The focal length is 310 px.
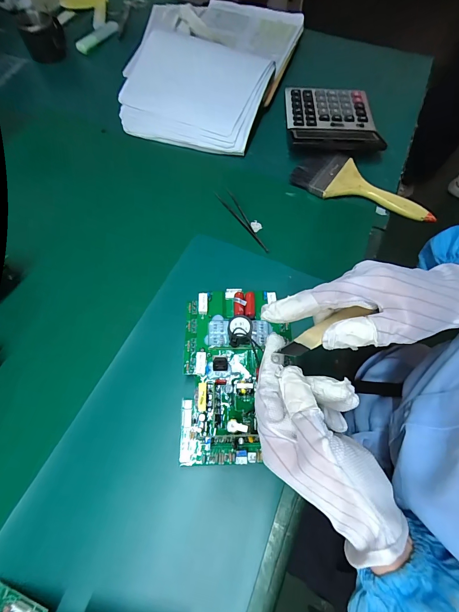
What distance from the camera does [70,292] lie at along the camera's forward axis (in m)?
0.68

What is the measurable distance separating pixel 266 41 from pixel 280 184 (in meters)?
0.38

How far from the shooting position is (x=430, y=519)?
0.658 ft

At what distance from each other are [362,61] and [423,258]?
56.9 centimetres

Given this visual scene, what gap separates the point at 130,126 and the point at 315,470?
0.57m

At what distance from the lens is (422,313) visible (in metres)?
0.23

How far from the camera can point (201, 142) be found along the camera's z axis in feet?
1.65

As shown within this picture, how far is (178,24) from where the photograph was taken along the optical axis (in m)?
0.60

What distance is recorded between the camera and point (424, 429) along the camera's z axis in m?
0.23

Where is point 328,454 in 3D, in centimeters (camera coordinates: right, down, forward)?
(6.3, 9.4, 19.3)

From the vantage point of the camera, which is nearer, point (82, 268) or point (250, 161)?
point (250, 161)

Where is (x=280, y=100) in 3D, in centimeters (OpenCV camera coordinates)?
(9.0, -36.1, 54.5)

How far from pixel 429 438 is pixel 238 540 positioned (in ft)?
0.62

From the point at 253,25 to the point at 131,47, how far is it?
269 mm

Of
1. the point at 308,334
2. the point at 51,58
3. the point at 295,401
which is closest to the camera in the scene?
the point at 295,401

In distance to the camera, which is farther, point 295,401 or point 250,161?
point 250,161

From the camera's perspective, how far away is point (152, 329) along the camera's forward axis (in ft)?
1.24

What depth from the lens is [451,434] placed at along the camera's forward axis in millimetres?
204

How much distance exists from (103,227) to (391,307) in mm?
601

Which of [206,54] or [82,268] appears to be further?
[82,268]

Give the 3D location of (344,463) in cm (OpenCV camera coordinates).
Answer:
(7.3, 10.0, 19.2)

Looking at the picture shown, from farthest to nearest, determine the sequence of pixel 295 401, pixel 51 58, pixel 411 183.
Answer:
pixel 411 183, pixel 51 58, pixel 295 401

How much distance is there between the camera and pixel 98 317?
0.72m
